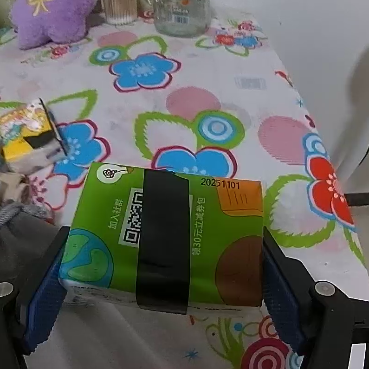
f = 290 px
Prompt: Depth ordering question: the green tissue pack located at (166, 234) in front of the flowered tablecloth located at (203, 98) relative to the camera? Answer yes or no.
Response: Yes

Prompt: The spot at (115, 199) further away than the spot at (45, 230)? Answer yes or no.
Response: No

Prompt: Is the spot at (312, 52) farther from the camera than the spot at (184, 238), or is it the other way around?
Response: The spot at (312, 52)

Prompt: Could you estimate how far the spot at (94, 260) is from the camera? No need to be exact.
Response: Around 91 mm

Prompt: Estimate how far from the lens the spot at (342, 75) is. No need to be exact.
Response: Around 553 mm

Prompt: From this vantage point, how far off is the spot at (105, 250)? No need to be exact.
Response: Around 93 mm

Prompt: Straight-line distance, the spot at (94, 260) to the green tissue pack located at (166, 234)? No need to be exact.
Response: Around 26 mm

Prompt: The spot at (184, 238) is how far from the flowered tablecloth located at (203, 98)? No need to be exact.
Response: Around 202 mm

